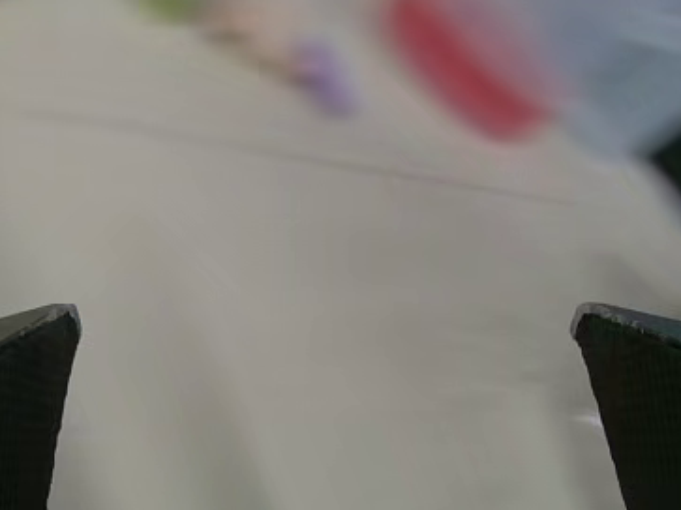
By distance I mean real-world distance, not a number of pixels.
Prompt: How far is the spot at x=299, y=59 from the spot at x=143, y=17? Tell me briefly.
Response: It comes to 10.0 cm.

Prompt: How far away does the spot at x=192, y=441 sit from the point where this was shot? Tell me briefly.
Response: Close to 22.4 cm.

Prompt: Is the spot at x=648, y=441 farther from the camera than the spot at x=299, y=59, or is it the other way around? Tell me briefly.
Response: The spot at x=299, y=59 is further.

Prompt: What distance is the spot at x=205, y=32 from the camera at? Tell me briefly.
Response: About 39.3 cm from the camera.

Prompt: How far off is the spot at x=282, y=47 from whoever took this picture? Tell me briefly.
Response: The depth is 41.3 cm.

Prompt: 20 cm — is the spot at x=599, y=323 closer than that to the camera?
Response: Yep

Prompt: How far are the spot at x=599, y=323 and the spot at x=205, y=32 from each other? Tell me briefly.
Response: ~33.7 cm

